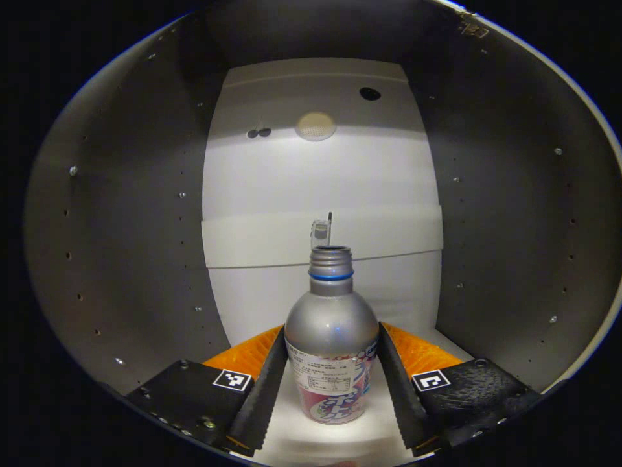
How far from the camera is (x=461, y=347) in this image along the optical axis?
0.602 ft

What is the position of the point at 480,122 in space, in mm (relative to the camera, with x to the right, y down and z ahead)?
(171, -136, 131)

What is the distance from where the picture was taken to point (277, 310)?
25.4cm

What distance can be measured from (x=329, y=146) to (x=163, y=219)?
22.6 cm

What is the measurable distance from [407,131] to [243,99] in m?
0.270

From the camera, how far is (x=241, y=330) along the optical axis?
25.7 centimetres

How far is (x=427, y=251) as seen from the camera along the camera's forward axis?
250 millimetres

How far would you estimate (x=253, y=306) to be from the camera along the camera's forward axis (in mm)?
255

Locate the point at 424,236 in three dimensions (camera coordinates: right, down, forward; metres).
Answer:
(0.153, 0.004, 0.250)

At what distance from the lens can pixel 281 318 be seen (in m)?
0.255

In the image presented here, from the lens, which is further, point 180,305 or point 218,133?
point 218,133

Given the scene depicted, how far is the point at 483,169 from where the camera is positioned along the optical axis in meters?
0.151

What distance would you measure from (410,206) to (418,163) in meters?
0.078

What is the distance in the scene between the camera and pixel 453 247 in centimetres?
22.4

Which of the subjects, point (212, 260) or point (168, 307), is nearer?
point (168, 307)

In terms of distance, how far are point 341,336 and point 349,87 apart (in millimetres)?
377

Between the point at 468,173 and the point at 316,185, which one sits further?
the point at 316,185
